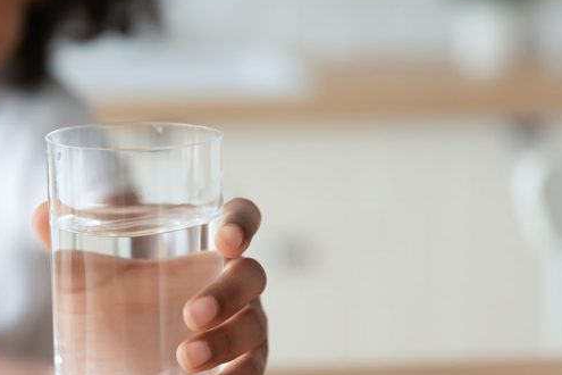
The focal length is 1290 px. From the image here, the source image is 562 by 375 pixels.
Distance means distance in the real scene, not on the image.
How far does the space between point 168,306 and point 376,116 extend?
1724mm

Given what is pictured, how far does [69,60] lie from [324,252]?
75 cm

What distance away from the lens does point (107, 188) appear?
24.4 inches

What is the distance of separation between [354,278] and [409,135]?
29cm

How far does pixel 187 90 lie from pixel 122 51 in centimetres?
43

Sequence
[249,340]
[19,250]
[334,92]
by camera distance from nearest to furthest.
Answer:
[249,340] → [19,250] → [334,92]

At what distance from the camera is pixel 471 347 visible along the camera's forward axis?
253 cm

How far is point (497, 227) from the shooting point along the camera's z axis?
2.45 m

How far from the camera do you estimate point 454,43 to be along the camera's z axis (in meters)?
2.96

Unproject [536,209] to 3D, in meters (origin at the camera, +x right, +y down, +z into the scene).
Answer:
(0.30, 0.03, 1.53)

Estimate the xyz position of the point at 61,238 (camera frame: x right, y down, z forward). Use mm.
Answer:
(-110, 25, 638)

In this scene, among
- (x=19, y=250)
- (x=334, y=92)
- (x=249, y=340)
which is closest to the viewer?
(x=249, y=340)

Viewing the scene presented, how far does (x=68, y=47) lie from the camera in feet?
8.49

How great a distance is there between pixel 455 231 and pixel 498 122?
22 cm

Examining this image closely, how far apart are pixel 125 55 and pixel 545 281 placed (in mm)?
1024

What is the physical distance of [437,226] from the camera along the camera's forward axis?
2.42 metres

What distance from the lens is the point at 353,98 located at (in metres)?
2.30

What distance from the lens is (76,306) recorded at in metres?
0.64

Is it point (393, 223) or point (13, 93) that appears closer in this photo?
point (13, 93)

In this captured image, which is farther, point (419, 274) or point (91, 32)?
point (419, 274)

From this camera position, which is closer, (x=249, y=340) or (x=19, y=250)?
(x=249, y=340)

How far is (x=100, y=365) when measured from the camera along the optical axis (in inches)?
25.2

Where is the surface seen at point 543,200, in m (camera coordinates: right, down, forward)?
(0.30, 0.02, 1.51)
